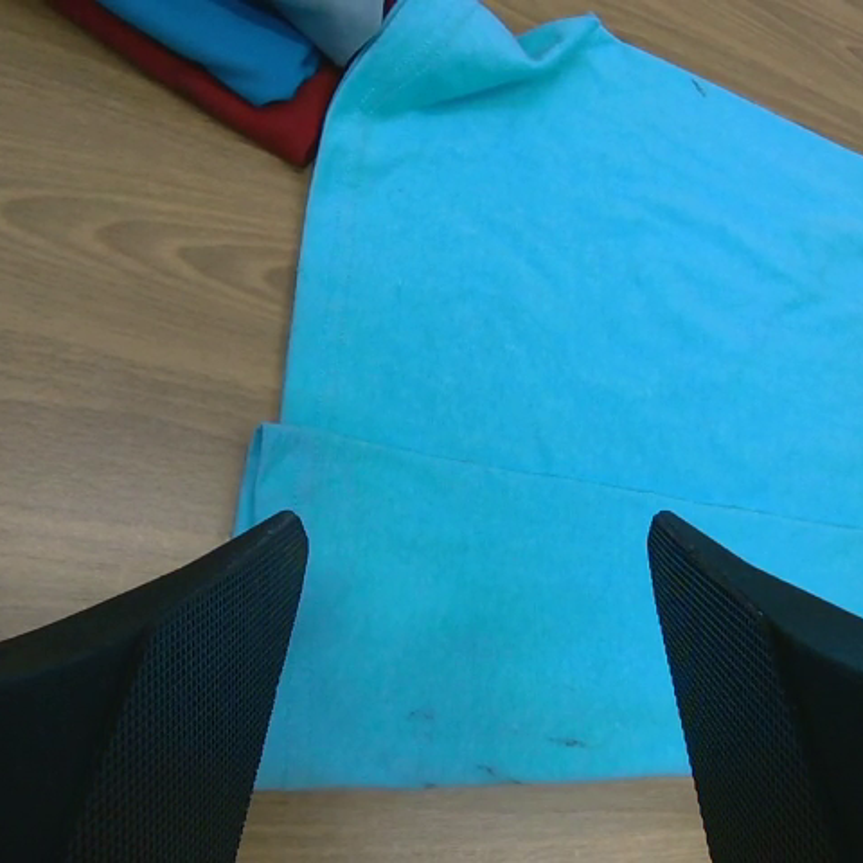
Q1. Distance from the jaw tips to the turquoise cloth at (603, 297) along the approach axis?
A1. approximately 6.0 inches

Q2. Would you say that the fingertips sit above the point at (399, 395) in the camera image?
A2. no

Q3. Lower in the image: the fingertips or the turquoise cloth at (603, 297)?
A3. the fingertips

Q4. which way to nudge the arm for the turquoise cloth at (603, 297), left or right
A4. right

